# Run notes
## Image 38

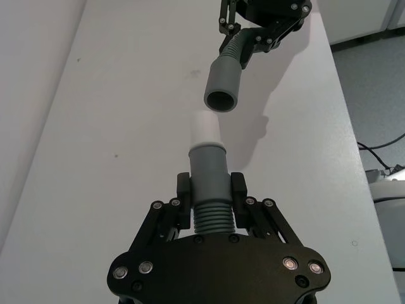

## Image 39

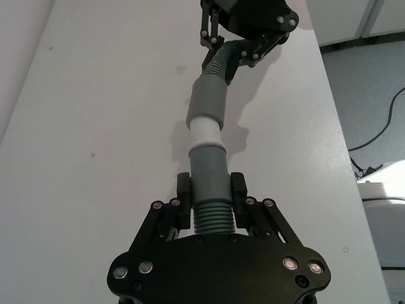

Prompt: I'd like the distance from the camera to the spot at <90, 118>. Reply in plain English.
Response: That's 39.1 cm.

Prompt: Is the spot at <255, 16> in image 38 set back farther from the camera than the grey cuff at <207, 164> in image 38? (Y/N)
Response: Y

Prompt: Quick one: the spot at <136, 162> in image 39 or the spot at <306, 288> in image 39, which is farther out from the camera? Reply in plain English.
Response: The spot at <136, 162> in image 39 is further away.

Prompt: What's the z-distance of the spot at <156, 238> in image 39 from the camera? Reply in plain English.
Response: The camera is 13.4 cm from the spot at <156, 238> in image 39.

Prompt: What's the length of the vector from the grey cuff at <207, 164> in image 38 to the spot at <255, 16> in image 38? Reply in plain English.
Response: Somewhere around 18.0 cm.

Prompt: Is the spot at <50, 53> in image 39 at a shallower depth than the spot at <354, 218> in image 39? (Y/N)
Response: N

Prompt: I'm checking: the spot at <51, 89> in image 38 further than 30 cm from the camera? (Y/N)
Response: Y

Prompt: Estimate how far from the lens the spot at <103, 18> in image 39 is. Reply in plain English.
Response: The spot at <103, 18> in image 39 sits about 55.0 cm away.

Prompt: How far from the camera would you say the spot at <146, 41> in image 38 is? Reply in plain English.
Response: It's 54.6 cm away.

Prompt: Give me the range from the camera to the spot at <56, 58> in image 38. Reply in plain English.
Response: It's 56.3 cm away.

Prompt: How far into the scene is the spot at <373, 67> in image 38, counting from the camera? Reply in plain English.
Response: The camera is 128.3 cm from the spot at <373, 67> in image 38.

